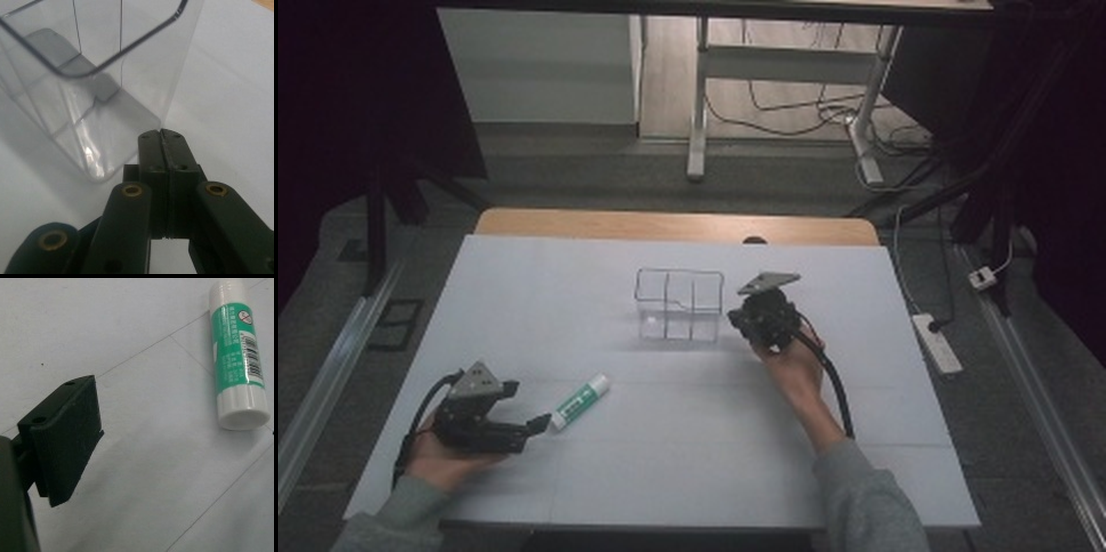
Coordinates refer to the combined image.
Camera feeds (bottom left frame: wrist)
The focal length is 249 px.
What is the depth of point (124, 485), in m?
0.12
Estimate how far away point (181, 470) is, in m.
0.12
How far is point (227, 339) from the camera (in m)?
0.14
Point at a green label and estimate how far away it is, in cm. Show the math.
Pixel: (237, 352)
Edge pixels: (214, 349), (256, 344)
Span in pixels = √((256 - 214)² + (349 - 344)²) = 42 px
Real span ≈ 2.2 cm
Depth = focal length · real span / span in pixels = 249 · 2.2 / 42 = 13.0 cm
